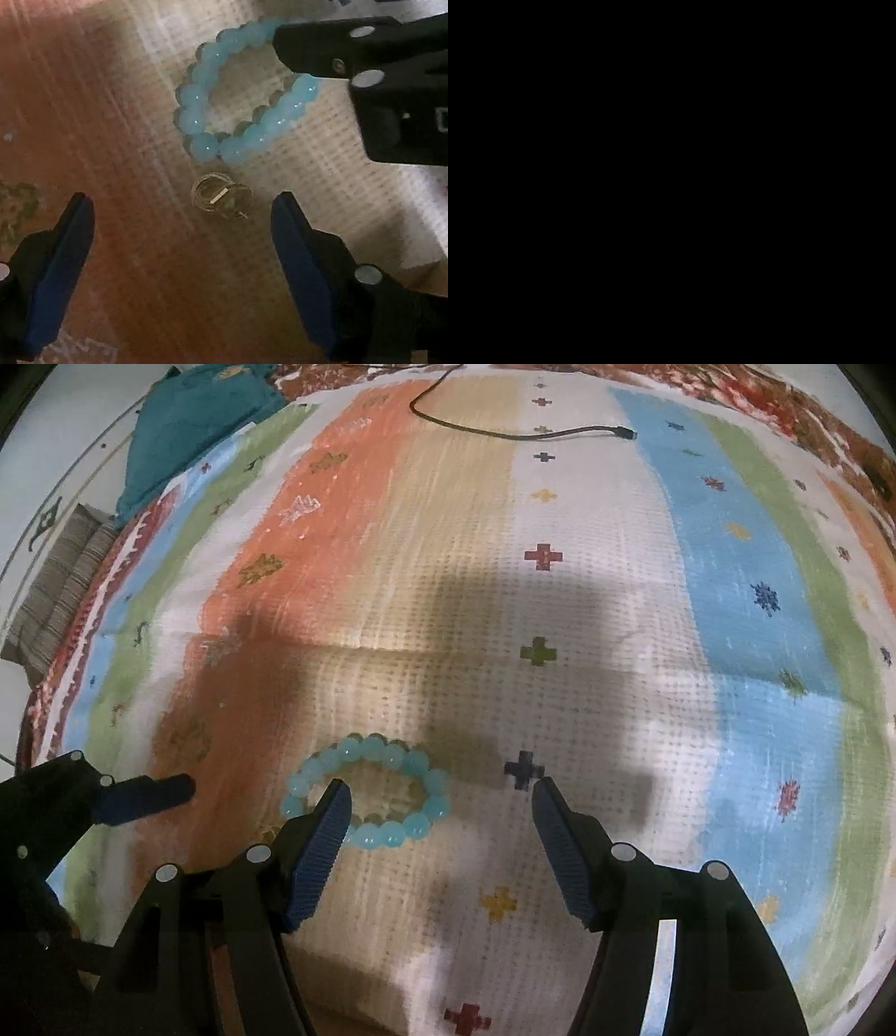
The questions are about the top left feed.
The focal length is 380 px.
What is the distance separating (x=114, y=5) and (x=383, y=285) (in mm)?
155

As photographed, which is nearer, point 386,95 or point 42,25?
point 386,95

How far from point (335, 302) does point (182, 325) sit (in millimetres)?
76

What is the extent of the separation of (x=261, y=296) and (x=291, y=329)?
2.0 centimetres

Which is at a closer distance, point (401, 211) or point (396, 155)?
point (396, 155)

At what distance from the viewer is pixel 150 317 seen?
0.448 feet

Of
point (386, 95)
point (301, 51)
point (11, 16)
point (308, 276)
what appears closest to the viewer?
point (386, 95)

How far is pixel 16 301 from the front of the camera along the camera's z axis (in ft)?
0.241

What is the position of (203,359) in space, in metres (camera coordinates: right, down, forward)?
(-0.007, 0.070, 0.137)

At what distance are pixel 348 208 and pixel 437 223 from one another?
0.159ft

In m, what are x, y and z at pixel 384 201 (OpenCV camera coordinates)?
(0.070, 0.011, 0.156)

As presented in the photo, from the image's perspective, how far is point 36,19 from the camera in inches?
5.86

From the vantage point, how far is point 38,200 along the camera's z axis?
0.138 metres

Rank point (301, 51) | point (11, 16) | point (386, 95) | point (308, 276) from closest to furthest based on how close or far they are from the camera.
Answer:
1. point (386, 95)
2. point (308, 276)
3. point (301, 51)
4. point (11, 16)

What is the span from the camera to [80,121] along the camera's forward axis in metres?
0.146

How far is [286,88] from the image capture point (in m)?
0.159

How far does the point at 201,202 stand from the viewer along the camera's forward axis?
14.7 centimetres

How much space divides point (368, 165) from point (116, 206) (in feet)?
0.350

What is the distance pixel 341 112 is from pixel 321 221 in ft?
0.158

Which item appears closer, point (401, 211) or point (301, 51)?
point (301, 51)

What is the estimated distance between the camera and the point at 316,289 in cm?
8.8

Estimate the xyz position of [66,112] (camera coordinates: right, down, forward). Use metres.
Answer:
(-0.066, -0.027, 0.146)

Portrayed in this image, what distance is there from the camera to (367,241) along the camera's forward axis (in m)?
0.153
